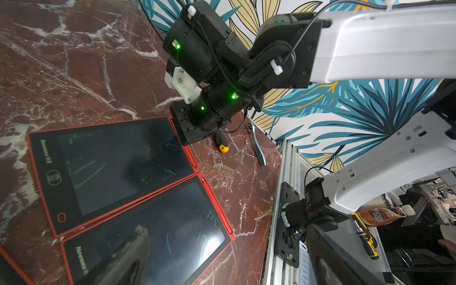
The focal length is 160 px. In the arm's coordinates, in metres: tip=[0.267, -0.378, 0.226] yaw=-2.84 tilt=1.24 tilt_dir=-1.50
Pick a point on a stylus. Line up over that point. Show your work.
Stylus: at (216, 204)
Where the gripper would land: (146, 261)
Gap right in the picture ~ 0.110 m
Gap up in the picture ~ 0.098 m
Picture right, in the arm's axes = (cos(yaw), sin(yaw)) = (cos(-2.84), sin(-2.84)) = (-0.955, -0.297)
Picture up, in the arm's axes = (-sin(yaw), cos(yaw)) = (0.297, -0.955)
Move = gap right * picture right + gap up * picture up = 0.110 * (-0.955, -0.297) + 0.098 * (0.297, -0.955) = (-0.076, -0.126) m
Target = tip + move = (0.267, -0.378) + (-0.076, -0.126) = (0.191, -0.504) m
Length of the move = sqrt((-0.076)**2 + (-0.126)**2) = 0.147 m
Lined up already (within 0.02 m)? 0.147 >= 0.02, so no
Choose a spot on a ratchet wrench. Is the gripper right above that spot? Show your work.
Ratchet wrench: at (258, 148)
Where the gripper would land: (146, 261)
Gap right in the picture ~ 0.241 m
Gap up in the picture ~ 0.282 m
Picture right, in the arm's axes = (cos(yaw), sin(yaw)) = (cos(-2.84), sin(-2.84)) = (-0.955, -0.297)
Picture up, in the arm's axes = (-sin(yaw), cos(yaw)) = (0.297, -0.955)
Move = gap right * picture right + gap up * picture up = 0.241 * (-0.955, -0.297) + 0.282 * (0.297, -0.955) = (-0.146, -0.341) m
Target = tip + move = (0.267, -0.378) + (-0.146, -0.341) = (0.121, -0.719) m
Length of the move = sqrt((-0.146)**2 + (-0.341)**2) = 0.371 m
Lined up (within 0.02 m)? 0.371 >= 0.02, so no
